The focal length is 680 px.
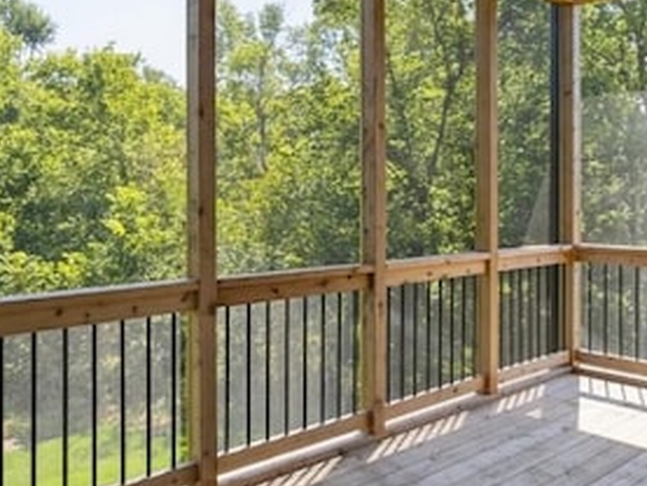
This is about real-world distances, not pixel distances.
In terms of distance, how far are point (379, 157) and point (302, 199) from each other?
0.66 meters

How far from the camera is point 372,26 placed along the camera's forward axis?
12.0 ft

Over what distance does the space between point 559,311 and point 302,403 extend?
2452mm

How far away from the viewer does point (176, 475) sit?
121 inches

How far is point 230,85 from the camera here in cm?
394

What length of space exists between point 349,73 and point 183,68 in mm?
1535

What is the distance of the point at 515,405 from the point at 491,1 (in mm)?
2612

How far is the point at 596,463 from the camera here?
11.5 feet

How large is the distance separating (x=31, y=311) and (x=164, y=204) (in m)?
1.44

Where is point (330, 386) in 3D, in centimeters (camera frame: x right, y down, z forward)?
(4, 77, 381)

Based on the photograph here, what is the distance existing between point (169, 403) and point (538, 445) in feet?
6.40

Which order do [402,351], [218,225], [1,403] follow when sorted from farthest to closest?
[402,351]
[218,225]
[1,403]

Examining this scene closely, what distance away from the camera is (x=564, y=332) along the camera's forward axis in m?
5.27

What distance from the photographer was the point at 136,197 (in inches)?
164

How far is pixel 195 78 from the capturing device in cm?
296

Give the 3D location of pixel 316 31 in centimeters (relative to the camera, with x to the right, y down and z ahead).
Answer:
(-4, -140, 440)

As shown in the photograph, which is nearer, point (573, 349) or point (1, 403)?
point (1, 403)

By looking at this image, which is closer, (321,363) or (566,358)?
(321,363)

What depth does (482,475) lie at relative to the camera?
11.0ft

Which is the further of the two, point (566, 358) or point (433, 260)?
point (566, 358)

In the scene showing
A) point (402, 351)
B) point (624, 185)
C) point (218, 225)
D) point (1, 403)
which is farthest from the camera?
point (624, 185)

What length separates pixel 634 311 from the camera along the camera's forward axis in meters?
4.97

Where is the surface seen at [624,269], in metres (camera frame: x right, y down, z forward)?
(2.20, 0.18, 5.01)
